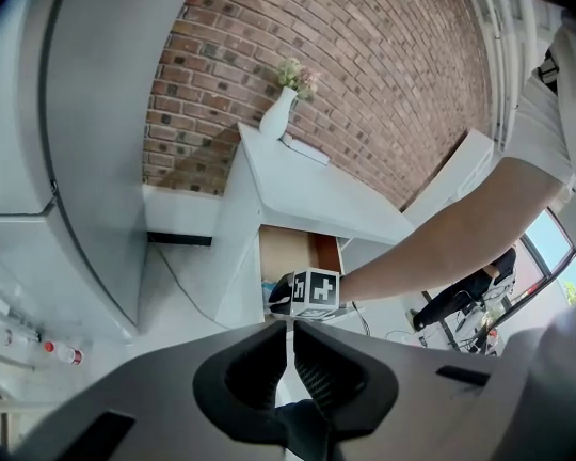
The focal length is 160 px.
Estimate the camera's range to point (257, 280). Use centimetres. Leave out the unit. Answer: 33.7
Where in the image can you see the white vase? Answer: (280, 112)
